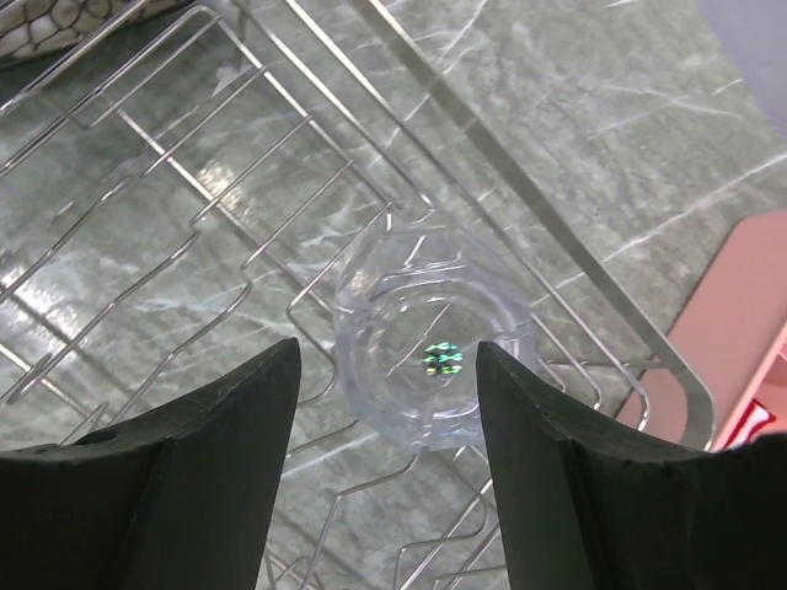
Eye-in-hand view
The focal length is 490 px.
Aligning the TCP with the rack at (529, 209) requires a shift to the right.
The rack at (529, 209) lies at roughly 0.303m from the camera.
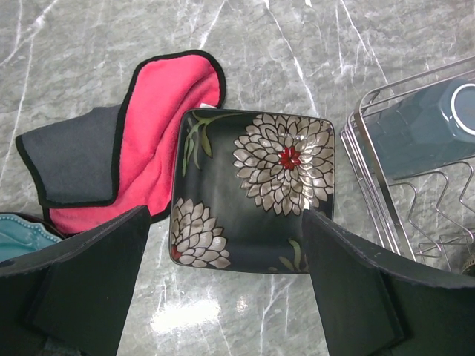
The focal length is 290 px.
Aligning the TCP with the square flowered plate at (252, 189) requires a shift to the right.
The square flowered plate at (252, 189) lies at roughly 0.368m from the camera.
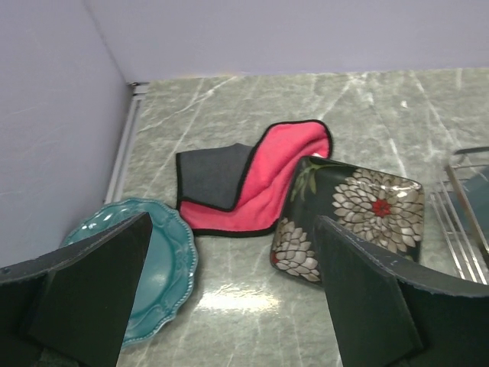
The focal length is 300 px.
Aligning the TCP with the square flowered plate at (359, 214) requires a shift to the right.
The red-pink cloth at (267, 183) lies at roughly 0.480m from the camera.
